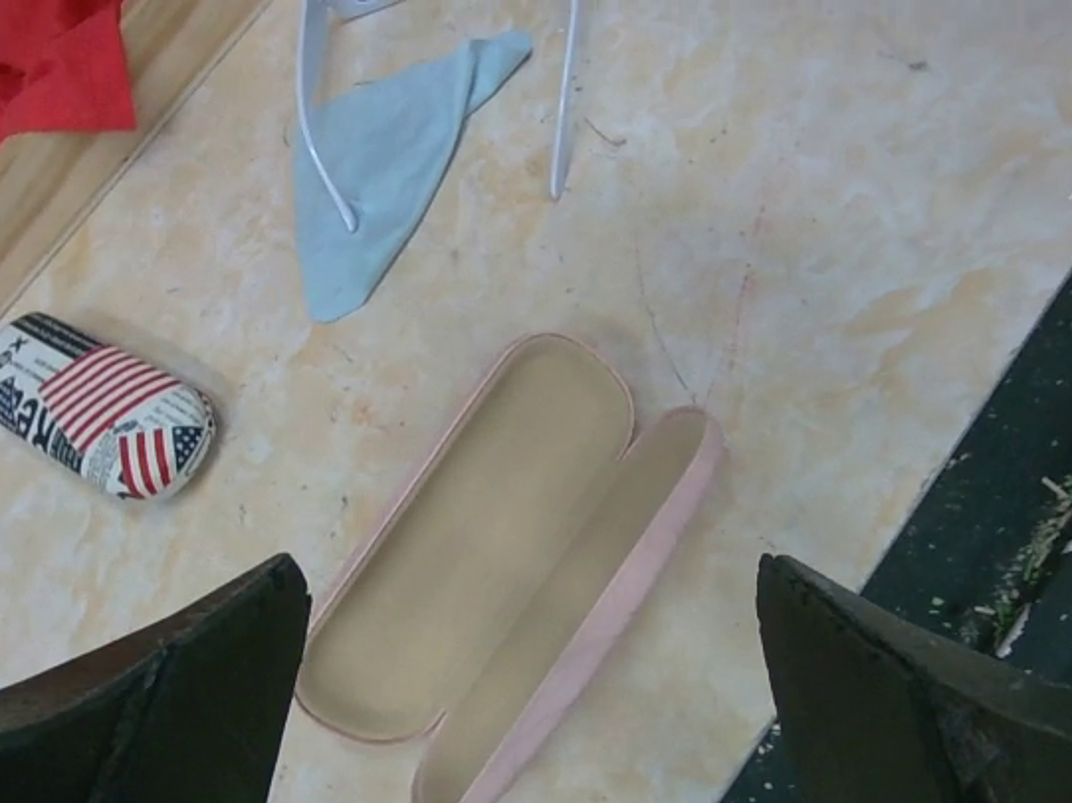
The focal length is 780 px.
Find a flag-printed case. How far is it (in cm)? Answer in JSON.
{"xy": [113, 417], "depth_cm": 34.4}
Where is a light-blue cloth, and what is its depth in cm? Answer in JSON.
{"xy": [387, 137], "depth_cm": 38.1}
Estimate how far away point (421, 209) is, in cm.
36.2
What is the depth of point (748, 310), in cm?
29.2
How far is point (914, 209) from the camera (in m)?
0.281
